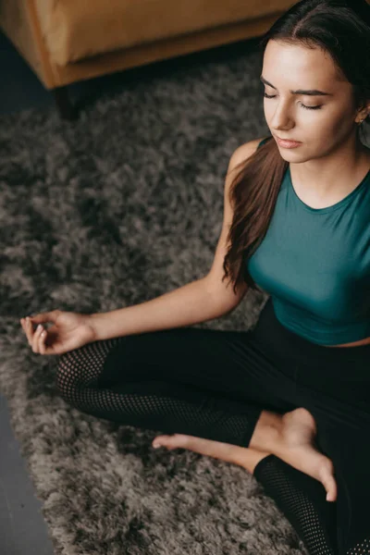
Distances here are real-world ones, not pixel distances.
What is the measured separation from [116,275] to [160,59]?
832 millimetres

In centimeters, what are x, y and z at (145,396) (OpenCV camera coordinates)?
(-7, 22, 129)

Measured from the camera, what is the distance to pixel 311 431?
1.27 metres

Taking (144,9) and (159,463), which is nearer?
(159,463)

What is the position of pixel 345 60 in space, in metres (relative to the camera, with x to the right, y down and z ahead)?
(0.21, -0.28, 0.90)

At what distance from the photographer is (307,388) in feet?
4.07

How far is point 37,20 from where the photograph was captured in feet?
6.64

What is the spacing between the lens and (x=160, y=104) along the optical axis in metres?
2.31

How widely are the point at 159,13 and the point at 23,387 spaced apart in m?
1.19

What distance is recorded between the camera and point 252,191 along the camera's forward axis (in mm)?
1148

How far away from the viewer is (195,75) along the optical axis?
96.0 inches

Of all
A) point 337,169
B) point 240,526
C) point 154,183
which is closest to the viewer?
point 337,169

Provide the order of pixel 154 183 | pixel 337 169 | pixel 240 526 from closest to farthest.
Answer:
pixel 337 169, pixel 240 526, pixel 154 183

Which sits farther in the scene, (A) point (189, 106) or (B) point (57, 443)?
(A) point (189, 106)

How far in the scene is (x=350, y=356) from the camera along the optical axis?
1.20 metres

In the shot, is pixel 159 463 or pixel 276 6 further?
pixel 276 6

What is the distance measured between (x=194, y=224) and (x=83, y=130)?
0.60 meters

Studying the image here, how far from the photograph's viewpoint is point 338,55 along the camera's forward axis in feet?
2.92

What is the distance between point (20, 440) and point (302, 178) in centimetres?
80

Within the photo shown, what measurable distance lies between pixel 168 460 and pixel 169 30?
1329 millimetres

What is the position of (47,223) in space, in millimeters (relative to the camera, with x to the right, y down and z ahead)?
(-380, -150, 1915)

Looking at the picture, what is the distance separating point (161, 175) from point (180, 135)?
0.21 metres

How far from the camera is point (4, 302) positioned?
170cm
